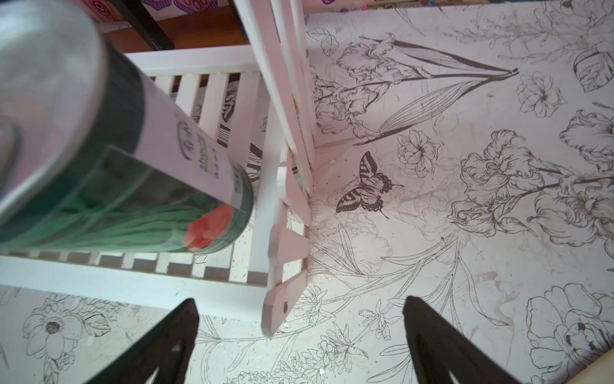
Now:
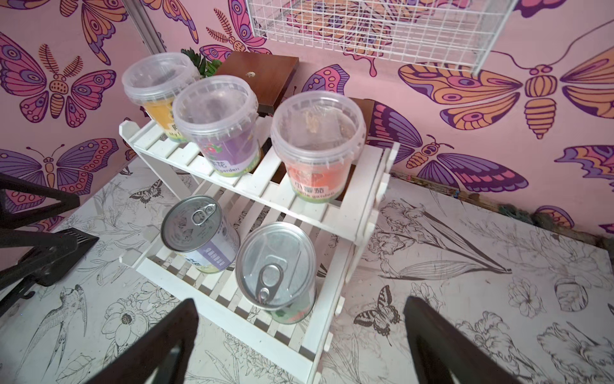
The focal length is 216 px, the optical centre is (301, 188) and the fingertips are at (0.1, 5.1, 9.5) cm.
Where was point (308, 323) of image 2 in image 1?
[250, 235]
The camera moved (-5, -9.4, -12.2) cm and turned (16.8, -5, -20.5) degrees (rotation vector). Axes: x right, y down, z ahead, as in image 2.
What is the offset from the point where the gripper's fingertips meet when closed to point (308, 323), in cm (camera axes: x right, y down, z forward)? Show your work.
Match in image 1: (250, 235)
Lens distortion: small
With the camera's turn undone = (250, 235) rotated by (-16.8, 5, 20.5) degrees = (239, 284)
Disparity in x = 239 − 308 = -69 px
Pixels from centre = 239 − 301 = -62 px
Depth = (focal length × move right − pixels from centre × move ahead) / disparity = (216 × (-5) − (-62) × (-12.2)) / (-69) = (-1080 − 756.4) / (-69) = -1836.4 / (-69) = 26.6 cm
Right of the camera ≈ 0.8 cm
Down from the camera ≈ 15.5 cm
Offset = (right, down, depth) − fingertips = (0.8, 15.5, 26.6) − (0.1, 5.1, 9.5) = (0.7, 10.4, 17.1) cm
Would the fingertips close on that exact spot? no
